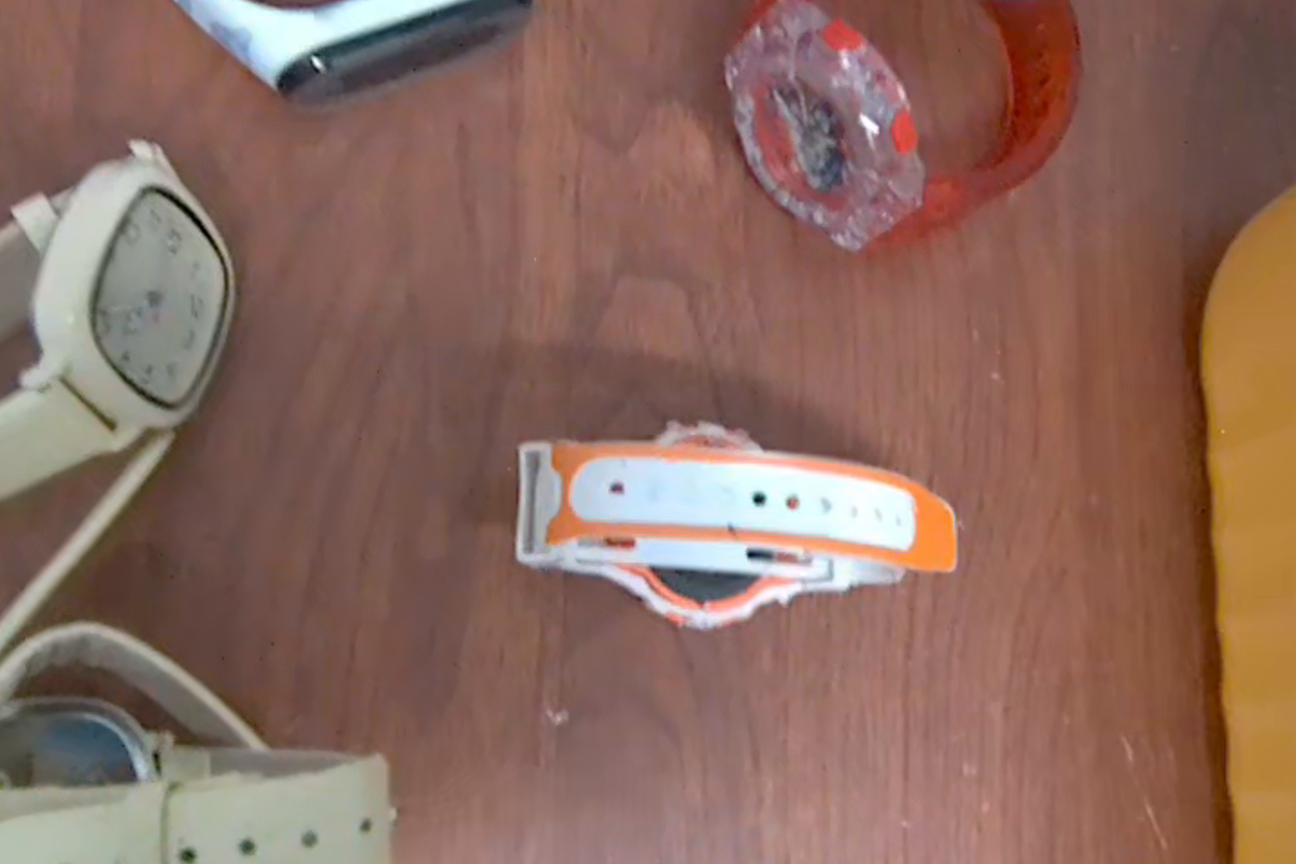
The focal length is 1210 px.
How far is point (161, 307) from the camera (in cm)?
18.2
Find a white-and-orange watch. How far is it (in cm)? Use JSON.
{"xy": [710, 522], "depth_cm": 18.3}
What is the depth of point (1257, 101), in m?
0.28
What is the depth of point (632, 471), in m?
0.18
